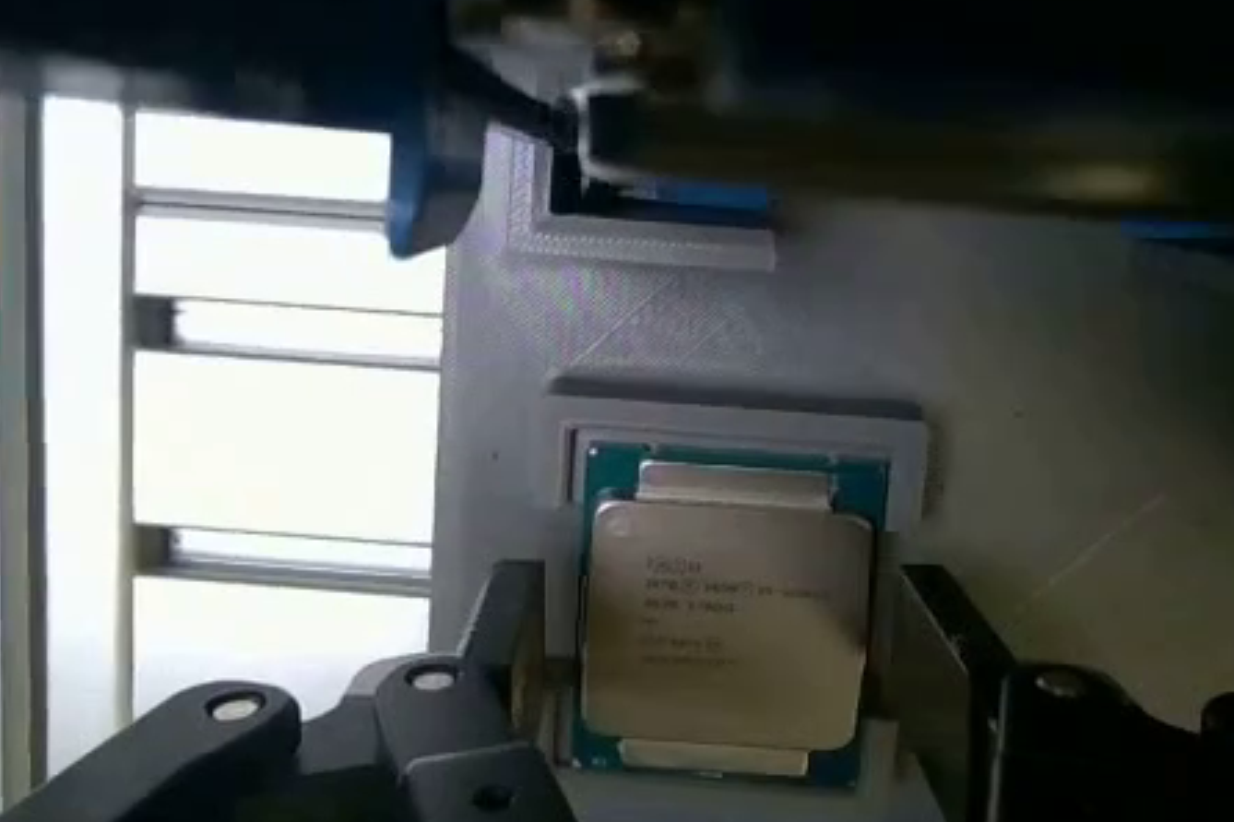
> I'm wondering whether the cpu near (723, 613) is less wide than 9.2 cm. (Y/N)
Y
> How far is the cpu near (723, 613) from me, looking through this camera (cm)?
16.0 cm
